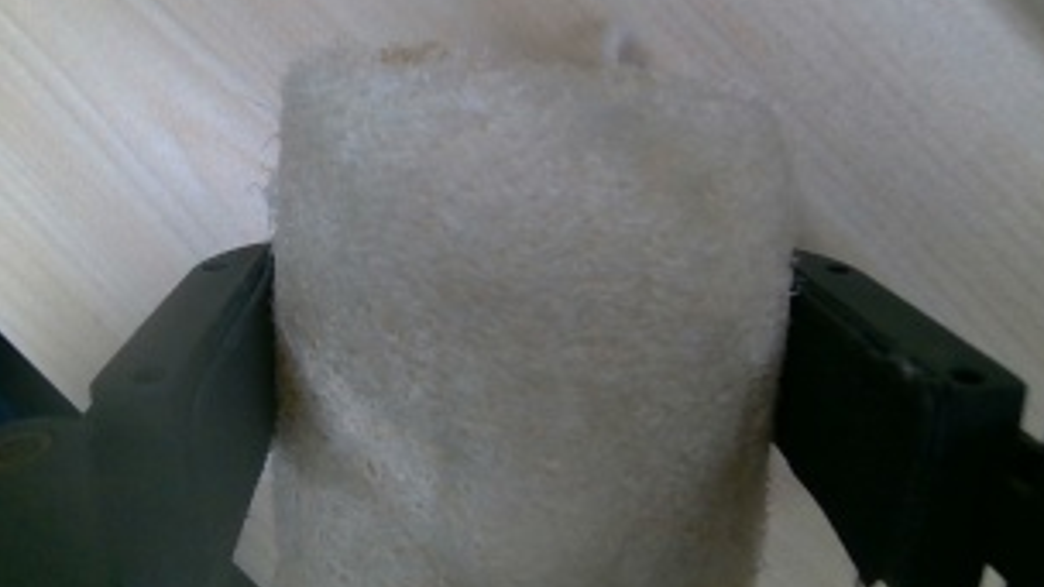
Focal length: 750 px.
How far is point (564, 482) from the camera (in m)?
0.074
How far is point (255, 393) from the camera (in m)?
0.083
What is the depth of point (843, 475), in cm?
7.9
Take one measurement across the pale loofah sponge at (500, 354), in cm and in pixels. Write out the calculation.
True size: about 5.5 cm
Opposite edges: (284, 352), (779, 358)
Apparent size = sqrt((779 - 284)^2 + (358 - 352)^2) = 495 px
